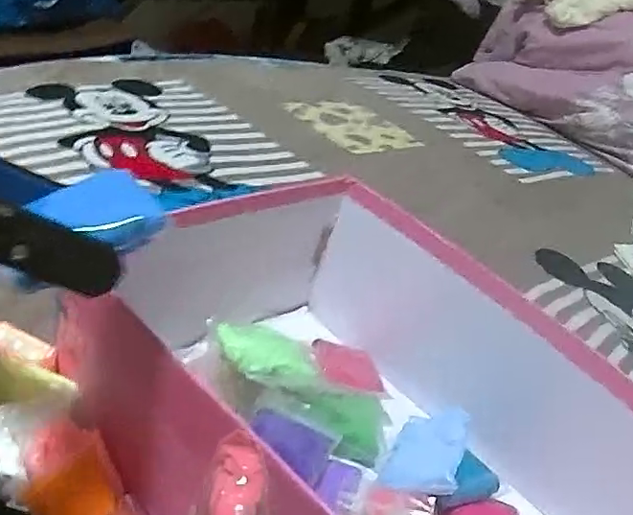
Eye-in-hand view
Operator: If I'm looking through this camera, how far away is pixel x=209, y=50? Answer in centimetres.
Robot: 202.7 centimetres
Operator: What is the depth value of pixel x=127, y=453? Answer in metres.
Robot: 0.307 metres
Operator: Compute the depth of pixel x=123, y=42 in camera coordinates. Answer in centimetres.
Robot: 139.7 centimetres
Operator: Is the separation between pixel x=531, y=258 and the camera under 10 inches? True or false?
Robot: false
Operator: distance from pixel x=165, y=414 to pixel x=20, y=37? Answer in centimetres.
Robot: 120.4 centimetres
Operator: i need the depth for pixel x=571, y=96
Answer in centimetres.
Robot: 114.5 centimetres
